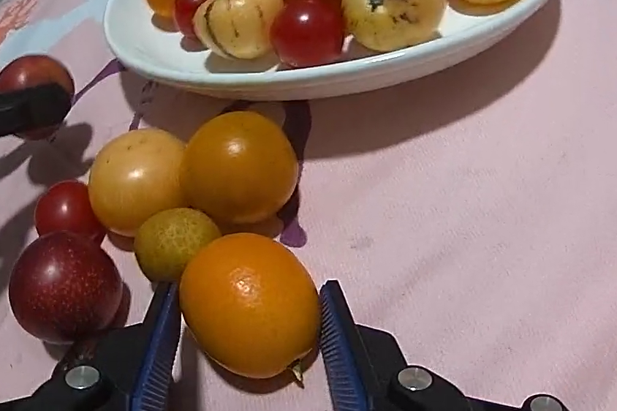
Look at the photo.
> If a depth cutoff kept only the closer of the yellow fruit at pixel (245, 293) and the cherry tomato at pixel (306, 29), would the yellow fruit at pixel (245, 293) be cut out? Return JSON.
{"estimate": "no"}
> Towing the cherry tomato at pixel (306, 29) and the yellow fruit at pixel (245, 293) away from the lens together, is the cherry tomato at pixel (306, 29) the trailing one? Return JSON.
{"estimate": "no"}
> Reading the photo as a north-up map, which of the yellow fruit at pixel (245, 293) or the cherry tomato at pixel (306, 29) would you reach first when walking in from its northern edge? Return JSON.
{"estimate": "the cherry tomato"}
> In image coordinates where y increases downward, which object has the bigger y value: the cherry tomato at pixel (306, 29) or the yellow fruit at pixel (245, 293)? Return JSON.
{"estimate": "the yellow fruit"}
